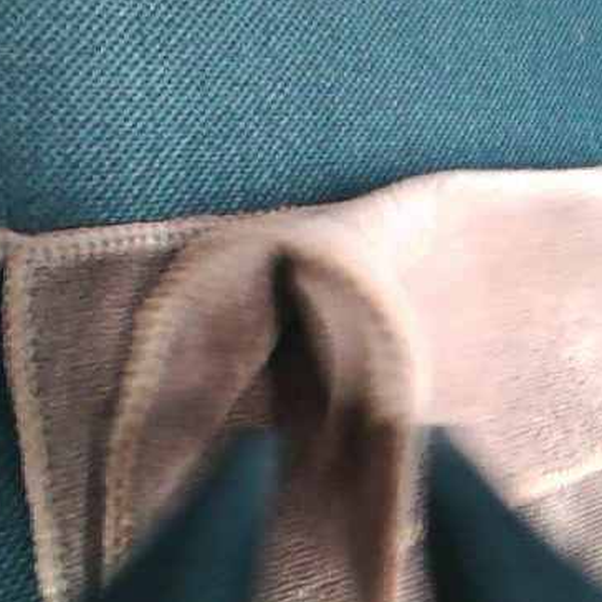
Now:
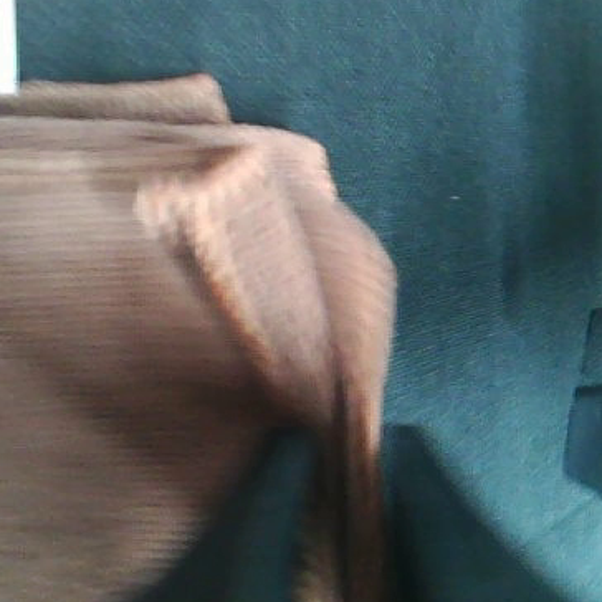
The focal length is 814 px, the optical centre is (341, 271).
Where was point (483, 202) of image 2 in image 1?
out of view
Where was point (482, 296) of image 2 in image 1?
out of view
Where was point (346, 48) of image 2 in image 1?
out of view
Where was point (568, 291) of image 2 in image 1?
out of view
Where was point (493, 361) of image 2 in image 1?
out of view
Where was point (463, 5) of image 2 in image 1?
out of view
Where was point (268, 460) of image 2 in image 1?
on the gripper
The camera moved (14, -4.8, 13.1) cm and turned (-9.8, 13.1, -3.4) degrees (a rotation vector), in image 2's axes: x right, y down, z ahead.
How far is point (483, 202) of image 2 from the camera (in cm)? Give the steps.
In image 1: out of view, so can't triangulate
Depth by eye ~ 27.4 cm
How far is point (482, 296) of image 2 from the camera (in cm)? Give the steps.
In image 1: out of view, so can't triangulate
Depth by eye ~ 27.8 cm
